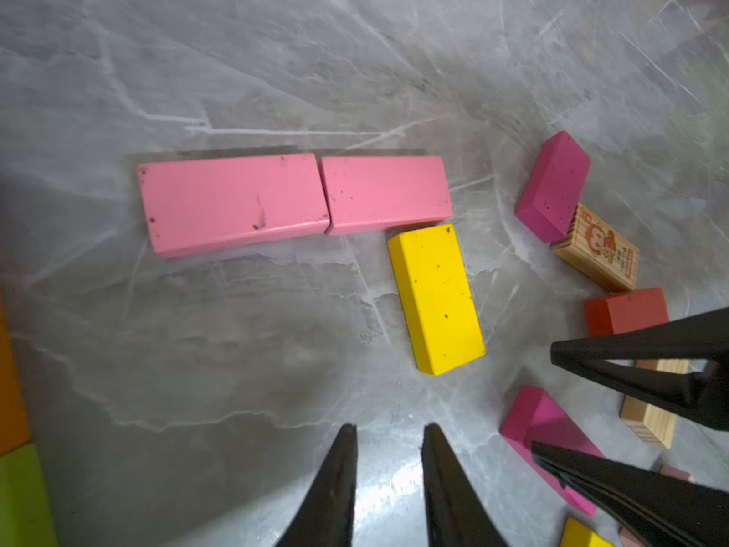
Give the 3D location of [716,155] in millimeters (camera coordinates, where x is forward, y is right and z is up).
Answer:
(274, 349, 110)

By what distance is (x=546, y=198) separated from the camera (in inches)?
6.59

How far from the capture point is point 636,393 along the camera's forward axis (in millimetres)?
140

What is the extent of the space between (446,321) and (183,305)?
105 mm

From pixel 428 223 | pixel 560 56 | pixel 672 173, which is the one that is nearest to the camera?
pixel 428 223

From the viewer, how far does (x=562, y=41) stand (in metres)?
0.216

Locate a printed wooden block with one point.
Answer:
[597,245]

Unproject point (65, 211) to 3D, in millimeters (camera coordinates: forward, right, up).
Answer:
(112, -101, 20)

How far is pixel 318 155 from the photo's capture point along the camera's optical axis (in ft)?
0.471

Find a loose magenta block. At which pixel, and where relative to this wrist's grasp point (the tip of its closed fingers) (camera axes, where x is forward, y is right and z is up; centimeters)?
(551, 189), offset (7.4, 10.1, 9.5)

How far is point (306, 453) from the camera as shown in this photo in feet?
0.409

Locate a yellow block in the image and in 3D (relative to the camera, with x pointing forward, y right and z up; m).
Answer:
(436, 298), at (0.135, 0.033, -0.011)

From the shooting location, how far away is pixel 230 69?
5.36 inches

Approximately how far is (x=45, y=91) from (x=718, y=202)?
469mm

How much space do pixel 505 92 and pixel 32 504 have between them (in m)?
0.267

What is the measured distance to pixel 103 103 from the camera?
12.0 cm

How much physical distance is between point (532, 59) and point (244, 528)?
29.0cm

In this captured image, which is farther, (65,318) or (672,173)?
(672,173)

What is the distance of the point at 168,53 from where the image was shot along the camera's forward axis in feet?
0.424
